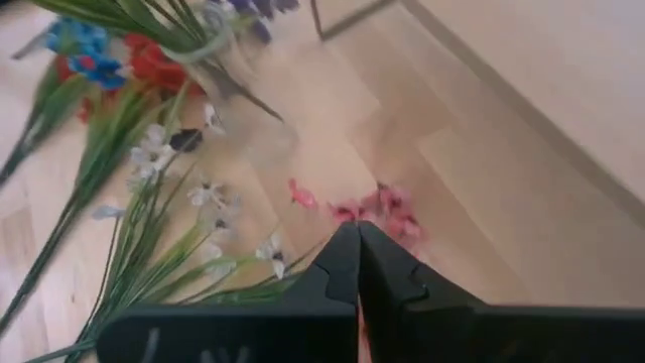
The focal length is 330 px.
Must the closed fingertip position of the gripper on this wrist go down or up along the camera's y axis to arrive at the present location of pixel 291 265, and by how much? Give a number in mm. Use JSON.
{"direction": "down", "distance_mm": 55}

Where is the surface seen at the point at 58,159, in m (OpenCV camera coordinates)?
(-0.297, -0.022, 0.364)

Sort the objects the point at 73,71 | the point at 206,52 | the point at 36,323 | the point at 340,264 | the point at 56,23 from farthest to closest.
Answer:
the point at 56,23 > the point at 73,71 > the point at 36,323 > the point at 206,52 > the point at 340,264

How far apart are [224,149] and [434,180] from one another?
0.205 metres

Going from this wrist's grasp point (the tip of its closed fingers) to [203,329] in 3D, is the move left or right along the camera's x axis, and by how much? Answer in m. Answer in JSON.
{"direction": "left", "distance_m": 0.023}

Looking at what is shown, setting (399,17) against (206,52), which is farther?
(399,17)

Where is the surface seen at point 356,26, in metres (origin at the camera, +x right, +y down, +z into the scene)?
(0.037, -0.168, 0.359)

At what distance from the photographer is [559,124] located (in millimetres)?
132

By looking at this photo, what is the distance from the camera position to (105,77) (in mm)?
327

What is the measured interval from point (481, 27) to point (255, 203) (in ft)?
0.737

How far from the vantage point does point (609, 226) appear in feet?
0.801

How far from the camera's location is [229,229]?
0.950ft

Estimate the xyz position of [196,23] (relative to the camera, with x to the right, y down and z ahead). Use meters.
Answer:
(-0.077, -0.094, 0.197)

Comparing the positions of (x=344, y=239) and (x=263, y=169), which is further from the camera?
(x=263, y=169)

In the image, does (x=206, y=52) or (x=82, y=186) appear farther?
(x=82, y=186)

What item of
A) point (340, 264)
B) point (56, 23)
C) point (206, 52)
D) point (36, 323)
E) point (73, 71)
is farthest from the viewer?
point (56, 23)

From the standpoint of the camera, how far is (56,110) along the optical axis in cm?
37.6

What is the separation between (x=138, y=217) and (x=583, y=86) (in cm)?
32.5

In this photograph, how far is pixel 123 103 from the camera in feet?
1.089

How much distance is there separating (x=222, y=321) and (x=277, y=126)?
307mm

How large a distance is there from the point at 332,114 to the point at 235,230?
144mm

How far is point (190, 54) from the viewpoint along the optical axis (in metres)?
0.192

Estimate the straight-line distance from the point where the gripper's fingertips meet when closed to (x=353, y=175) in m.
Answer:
0.190

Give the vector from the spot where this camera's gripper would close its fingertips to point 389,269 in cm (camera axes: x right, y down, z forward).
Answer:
(0.4, 0.1, -4.0)

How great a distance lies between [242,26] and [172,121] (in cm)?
13.5

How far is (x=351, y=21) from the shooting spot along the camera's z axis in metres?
0.363

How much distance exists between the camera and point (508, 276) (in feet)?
0.801
